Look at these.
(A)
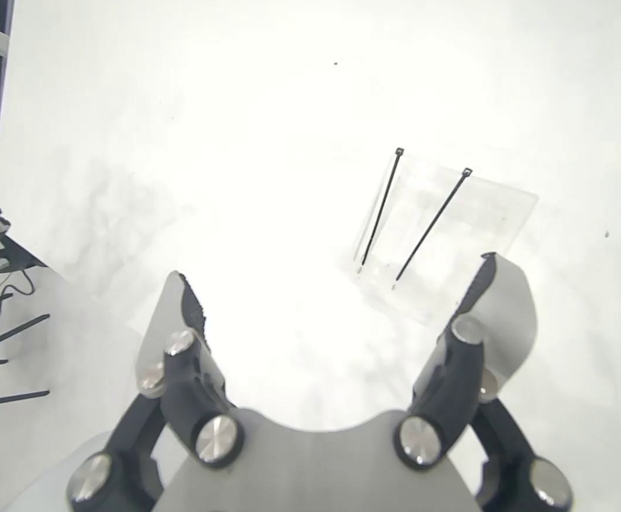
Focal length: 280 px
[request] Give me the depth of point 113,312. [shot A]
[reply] around 37.6 cm
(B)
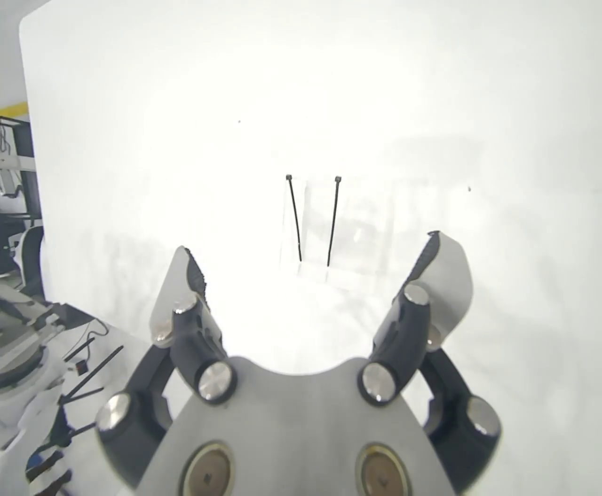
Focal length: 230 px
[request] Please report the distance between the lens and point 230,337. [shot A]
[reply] around 29.5 cm
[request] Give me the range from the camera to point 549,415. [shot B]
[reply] around 17.2 cm
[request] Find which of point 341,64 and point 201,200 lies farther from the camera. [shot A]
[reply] point 201,200
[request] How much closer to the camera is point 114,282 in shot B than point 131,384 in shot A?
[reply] 124.5 cm
